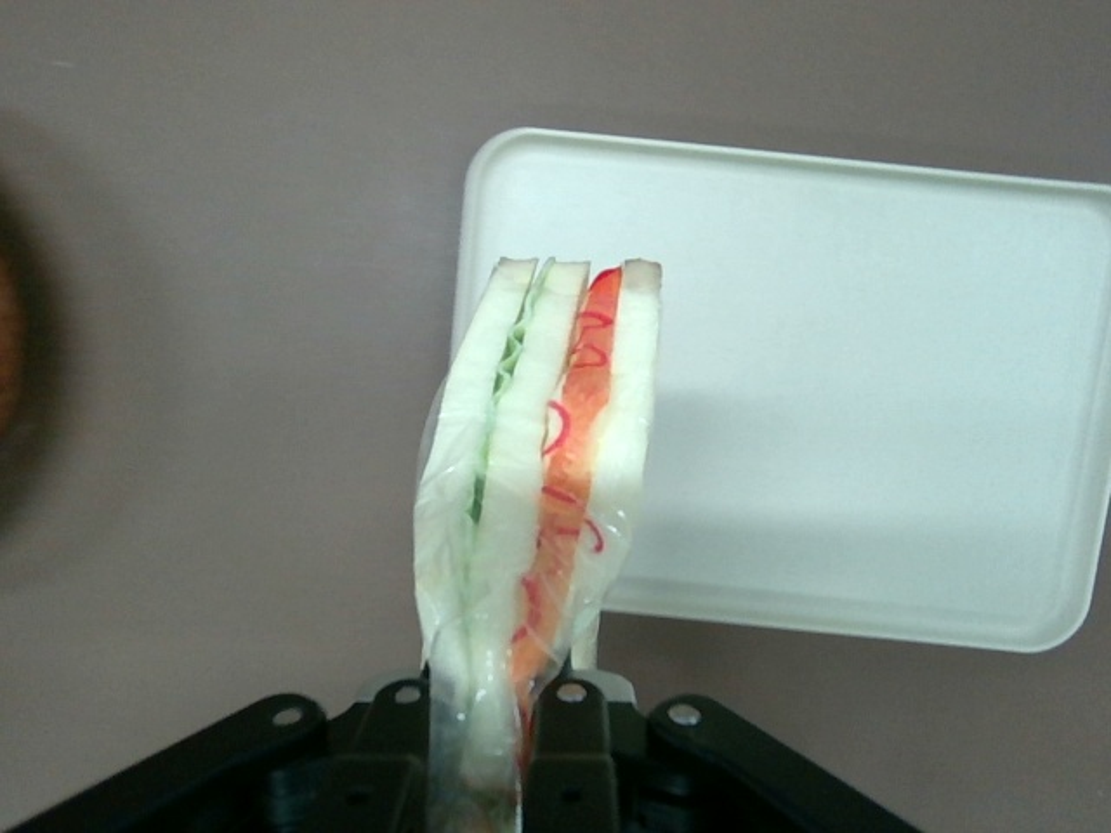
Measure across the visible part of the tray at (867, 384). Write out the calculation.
True size ≈ 26.8 cm
Opposite edges: (759, 624), (806, 156)
Size in pixels = √((806 − 759)² + (624 − 156)²) = 470 px
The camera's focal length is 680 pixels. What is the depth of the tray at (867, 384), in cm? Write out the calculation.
Distance from the camera = focal length × true size / size in pixels = 680 × 26.8 / 470 = 38.8 cm
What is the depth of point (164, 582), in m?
0.405
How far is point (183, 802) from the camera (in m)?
0.090
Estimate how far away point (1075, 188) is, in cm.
36.9
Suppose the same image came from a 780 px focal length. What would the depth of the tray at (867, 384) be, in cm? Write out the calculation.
Distance from the camera = focal length × true size / size in pixels = 780 × 26.8 / 470 = 44.5 cm
